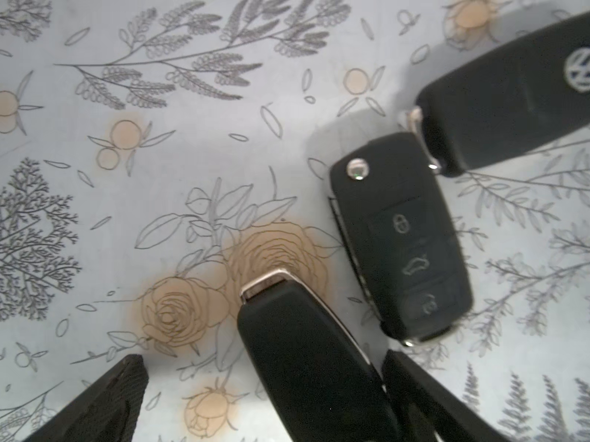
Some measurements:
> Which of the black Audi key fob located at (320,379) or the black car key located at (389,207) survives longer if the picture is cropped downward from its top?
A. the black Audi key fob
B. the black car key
A. the black Audi key fob
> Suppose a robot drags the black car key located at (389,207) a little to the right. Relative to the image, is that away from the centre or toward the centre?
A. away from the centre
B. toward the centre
A. away from the centre
